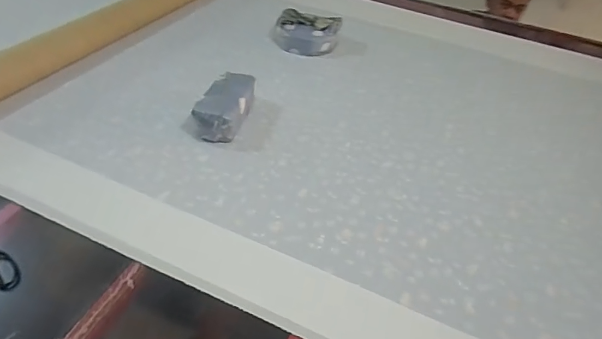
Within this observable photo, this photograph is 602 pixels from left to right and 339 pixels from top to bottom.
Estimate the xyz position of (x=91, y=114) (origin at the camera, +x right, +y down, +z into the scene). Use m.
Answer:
(-0.560, -0.147, 1.081)

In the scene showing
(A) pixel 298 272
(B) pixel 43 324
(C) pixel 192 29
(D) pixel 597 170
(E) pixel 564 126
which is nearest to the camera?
(A) pixel 298 272

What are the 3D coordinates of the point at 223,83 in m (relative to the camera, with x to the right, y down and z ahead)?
(-0.209, -0.231, 1.089)

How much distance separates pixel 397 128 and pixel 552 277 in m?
0.554

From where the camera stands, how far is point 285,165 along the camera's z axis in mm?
1029

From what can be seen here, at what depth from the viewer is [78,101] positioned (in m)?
1.113

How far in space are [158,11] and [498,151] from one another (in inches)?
52.15

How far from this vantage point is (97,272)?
3.529 feet

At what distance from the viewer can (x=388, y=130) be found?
3.958 feet

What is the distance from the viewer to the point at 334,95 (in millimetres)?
1330

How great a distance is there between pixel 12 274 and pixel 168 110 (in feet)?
1.855

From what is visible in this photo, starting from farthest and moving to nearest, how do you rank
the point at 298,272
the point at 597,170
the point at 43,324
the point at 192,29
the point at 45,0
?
the point at 45,0, the point at 192,29, the point at 597,170, the point at 43,324, the point at 298,272

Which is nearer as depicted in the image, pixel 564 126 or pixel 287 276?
pixel 287 276

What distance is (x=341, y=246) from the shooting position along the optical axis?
0.860 m

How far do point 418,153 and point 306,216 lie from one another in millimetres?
421

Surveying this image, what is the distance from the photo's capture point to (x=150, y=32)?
1.460m

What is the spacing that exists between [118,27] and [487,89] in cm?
131.9

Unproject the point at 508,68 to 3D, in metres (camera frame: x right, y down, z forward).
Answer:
(0.809, -0.394, 1.585)

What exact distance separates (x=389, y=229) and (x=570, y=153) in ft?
2.320

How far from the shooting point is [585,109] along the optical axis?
4.662ft

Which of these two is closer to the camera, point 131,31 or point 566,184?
point 566,184

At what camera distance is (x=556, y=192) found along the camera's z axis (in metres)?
1.062

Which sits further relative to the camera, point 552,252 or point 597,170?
point 597,170
